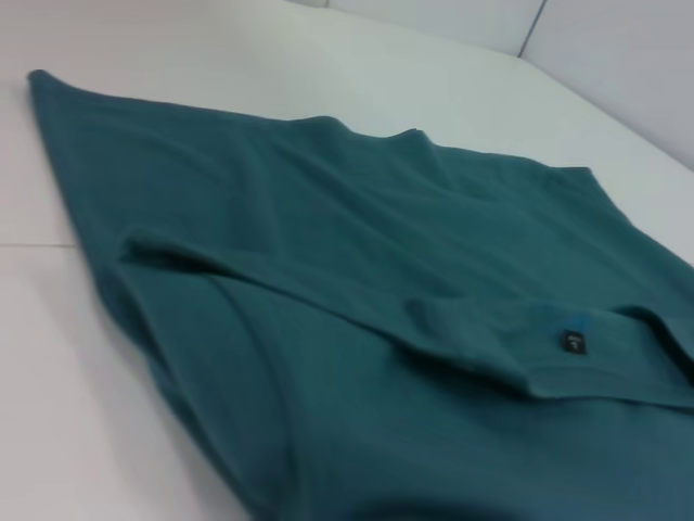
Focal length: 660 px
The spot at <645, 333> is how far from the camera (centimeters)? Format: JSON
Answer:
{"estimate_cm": 43.2}
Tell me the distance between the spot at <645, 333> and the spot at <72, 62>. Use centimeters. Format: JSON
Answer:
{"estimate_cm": 44.4}
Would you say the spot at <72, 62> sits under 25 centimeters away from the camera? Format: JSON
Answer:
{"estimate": false}
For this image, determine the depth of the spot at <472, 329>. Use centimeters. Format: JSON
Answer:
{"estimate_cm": 35.9}
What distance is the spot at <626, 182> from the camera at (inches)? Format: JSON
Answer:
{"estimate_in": 29.1}
